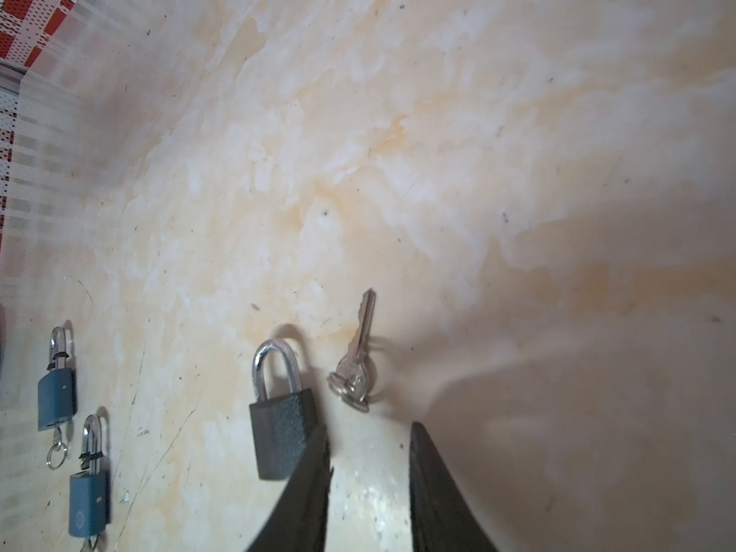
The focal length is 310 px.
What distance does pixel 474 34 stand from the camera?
0.339 ft

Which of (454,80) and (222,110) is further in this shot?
(222,110)

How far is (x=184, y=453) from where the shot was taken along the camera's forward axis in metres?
0.17

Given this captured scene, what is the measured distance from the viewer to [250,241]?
157 mm

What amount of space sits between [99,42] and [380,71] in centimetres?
36.6

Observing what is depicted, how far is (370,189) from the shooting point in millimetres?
121

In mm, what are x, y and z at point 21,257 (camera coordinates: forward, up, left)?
(401, 23, 457)

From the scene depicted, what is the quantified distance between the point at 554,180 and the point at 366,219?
0.207ft

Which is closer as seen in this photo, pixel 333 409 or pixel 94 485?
pixel 333 409

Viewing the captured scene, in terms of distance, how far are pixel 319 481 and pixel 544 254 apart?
0.09m

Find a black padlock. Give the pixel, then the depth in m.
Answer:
(283, 430), 0.120 m

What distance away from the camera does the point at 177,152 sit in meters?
0.20

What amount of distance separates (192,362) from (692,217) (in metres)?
0.21

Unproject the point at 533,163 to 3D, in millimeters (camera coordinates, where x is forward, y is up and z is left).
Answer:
(92, 31, -49)

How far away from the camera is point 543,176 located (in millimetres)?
90

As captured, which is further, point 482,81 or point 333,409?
point 333,409

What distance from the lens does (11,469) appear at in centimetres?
34.9

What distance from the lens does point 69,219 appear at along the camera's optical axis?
1.026 feet

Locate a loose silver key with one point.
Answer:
(354, 367)
